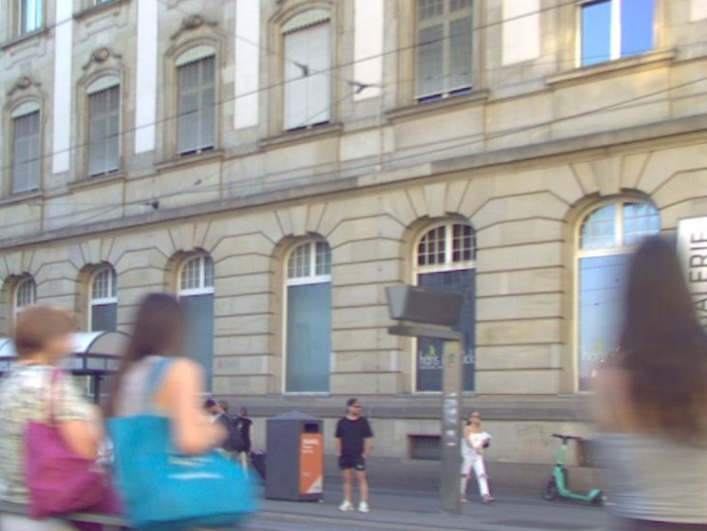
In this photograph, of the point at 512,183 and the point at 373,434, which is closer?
the point at 373,434

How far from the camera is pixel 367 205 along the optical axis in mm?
21047

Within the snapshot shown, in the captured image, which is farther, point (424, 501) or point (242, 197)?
point (242, 197)

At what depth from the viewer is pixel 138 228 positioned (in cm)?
2454

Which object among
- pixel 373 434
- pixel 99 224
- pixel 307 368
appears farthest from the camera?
pixel 99 224

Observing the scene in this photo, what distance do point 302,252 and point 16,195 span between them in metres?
10.6

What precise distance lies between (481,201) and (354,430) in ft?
21.5

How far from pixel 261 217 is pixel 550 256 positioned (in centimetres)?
692

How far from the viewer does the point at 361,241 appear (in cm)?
2106

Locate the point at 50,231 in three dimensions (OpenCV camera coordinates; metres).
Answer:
(-8.56, -1.01, 26.76)

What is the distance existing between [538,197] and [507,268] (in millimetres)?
1375

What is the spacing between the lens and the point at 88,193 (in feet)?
85.1

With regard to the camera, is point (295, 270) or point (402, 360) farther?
point (295, 270)

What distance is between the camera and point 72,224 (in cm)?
2614

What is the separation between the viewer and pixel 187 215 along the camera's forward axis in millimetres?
23474

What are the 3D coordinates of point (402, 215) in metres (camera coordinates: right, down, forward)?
(0.94, -0.97, 20.57)

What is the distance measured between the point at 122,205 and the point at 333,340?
25.0 feet

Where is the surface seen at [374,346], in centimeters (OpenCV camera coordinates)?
(40, 165, 2053)

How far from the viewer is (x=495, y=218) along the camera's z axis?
19.5m

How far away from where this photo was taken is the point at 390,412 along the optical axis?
19783 millimetres

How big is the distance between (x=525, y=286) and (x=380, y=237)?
3374 mm

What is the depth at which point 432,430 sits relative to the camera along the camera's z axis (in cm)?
1926

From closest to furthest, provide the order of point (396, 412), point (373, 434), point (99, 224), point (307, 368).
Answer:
point (373, 434), point (396, 412), point (307, 368), point (99, 224)
